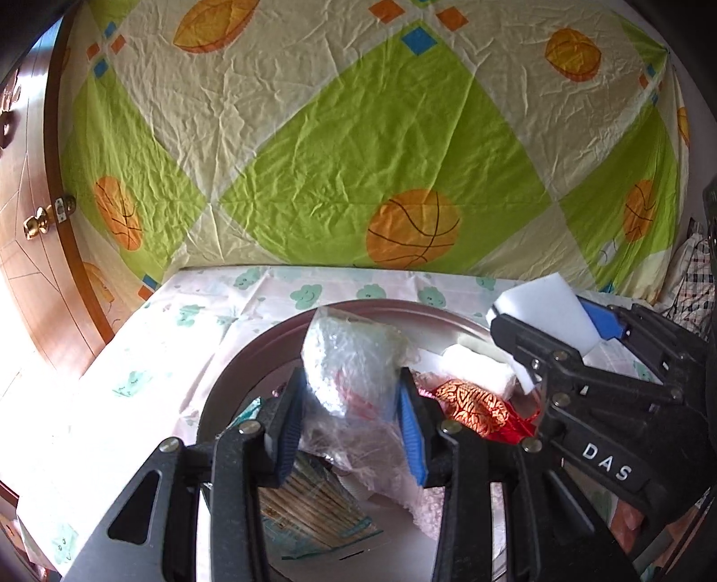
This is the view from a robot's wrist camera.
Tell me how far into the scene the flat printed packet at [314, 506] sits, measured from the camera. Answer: around 0.125 metres
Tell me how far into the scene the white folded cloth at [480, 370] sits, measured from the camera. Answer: around 0.224 metres
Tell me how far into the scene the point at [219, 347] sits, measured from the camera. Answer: around 0.306 metres
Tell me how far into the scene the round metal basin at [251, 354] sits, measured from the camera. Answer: around 0.220 metres
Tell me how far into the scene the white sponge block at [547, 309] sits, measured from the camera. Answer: around 0.121 metres
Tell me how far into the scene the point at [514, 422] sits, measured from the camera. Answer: around 0.167 metres
